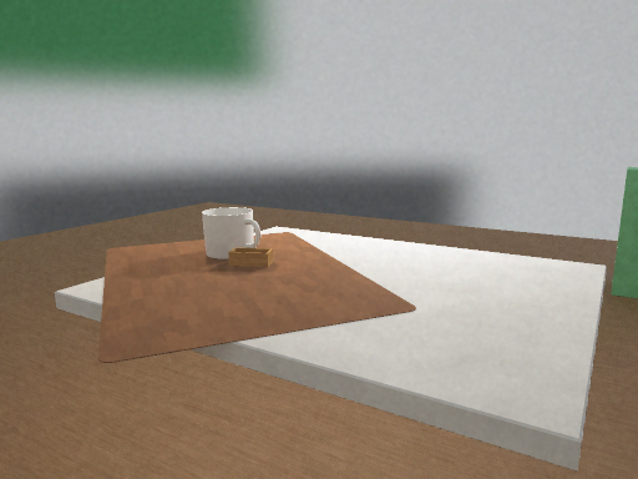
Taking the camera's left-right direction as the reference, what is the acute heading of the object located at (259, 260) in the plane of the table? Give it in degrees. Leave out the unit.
9

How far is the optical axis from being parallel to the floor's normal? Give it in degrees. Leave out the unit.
77

